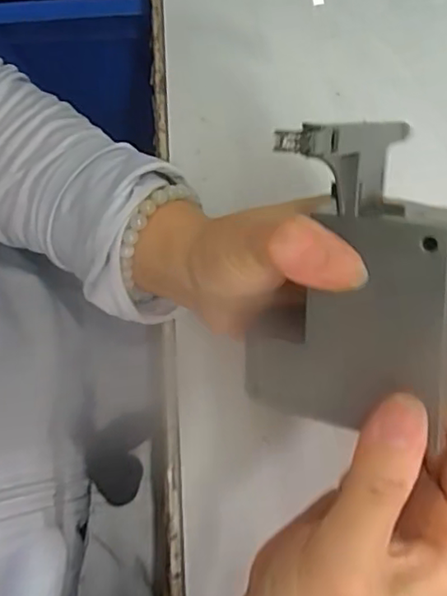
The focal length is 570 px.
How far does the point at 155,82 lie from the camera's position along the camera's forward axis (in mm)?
358

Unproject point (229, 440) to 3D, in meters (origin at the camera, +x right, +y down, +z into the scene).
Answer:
(0.006, 0.065, 0.323)

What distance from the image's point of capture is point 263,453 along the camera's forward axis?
31.6 centimetres

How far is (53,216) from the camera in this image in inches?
12.22

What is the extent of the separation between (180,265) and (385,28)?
219 millimetres

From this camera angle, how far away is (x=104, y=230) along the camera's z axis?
27.9 centimetres

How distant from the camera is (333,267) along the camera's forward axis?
185 mm

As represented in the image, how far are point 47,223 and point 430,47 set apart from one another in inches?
10.02

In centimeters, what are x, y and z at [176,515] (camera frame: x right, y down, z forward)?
(-1.8, 9.6, 32.0)

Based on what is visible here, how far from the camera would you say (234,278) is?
0.228m

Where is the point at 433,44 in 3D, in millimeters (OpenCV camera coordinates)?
(137, -163, 331)

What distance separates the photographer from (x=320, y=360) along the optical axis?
21.1 cm

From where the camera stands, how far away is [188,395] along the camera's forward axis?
33.2cm

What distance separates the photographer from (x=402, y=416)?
0.192 meters
